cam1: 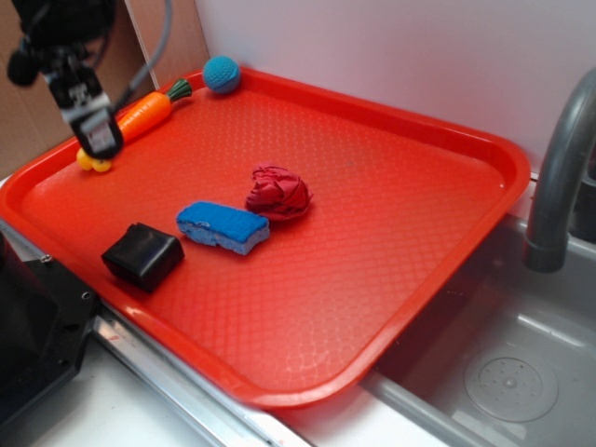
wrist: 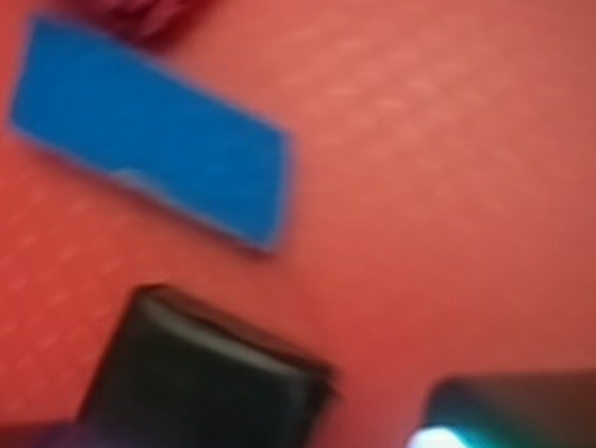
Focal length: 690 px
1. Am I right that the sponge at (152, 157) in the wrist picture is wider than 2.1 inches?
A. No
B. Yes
A
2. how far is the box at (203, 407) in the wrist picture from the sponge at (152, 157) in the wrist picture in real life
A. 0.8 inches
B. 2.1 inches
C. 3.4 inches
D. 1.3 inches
B
